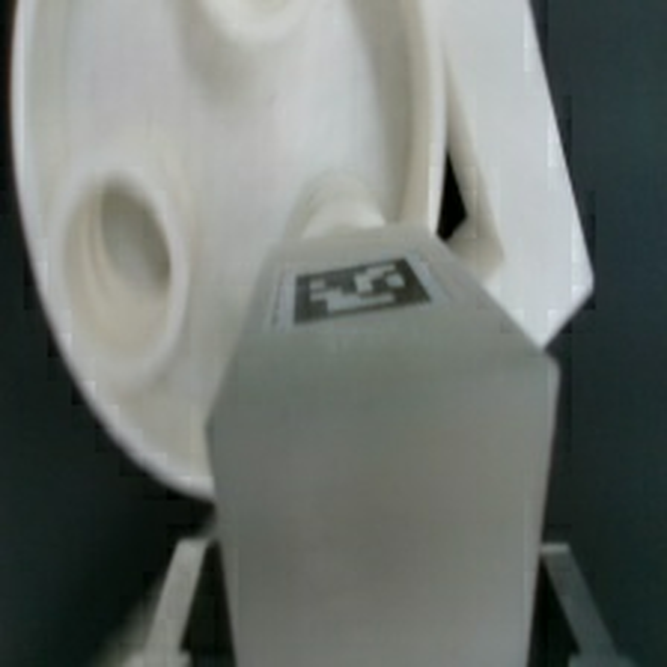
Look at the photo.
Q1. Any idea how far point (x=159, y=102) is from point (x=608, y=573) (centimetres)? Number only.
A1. 19.0

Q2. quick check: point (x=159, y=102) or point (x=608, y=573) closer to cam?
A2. point (x=159, y=102)

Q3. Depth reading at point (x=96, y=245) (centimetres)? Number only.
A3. 12.5

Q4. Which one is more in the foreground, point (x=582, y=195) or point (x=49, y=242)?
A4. point (x=49, y=242)

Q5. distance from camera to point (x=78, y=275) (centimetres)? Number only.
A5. 11.9

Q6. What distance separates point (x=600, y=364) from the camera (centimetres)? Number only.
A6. 16.9

